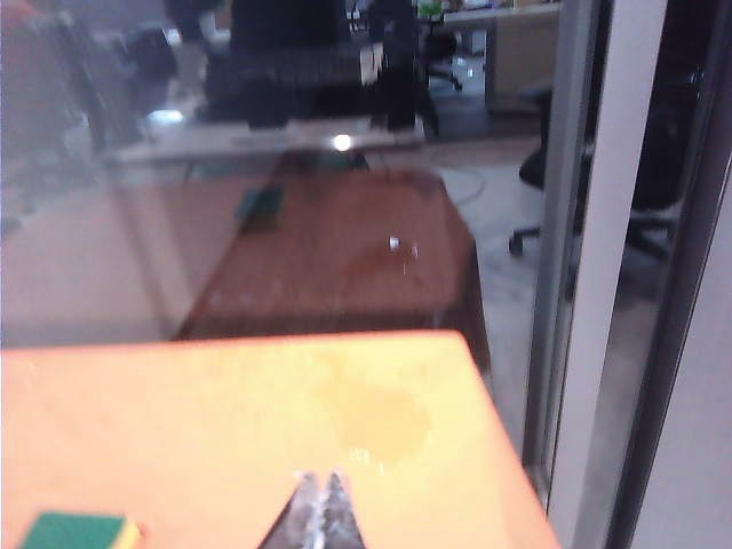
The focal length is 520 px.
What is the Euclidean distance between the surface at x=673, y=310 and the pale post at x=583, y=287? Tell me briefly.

~13.5 cm

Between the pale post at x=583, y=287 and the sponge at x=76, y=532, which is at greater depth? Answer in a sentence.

The farther one is the pale post.

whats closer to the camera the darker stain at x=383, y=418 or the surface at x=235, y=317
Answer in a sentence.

The nearer one is the darker stain at x=383, y=418.

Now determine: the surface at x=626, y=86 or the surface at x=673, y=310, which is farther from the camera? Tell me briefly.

The surface at x=673, y=310, I'd say.

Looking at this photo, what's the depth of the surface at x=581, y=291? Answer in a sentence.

That's 47.4 cm.

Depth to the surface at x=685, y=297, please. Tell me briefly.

Roughly 52.4 cm.

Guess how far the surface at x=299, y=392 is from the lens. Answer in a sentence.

It's about 48.9 cm away.

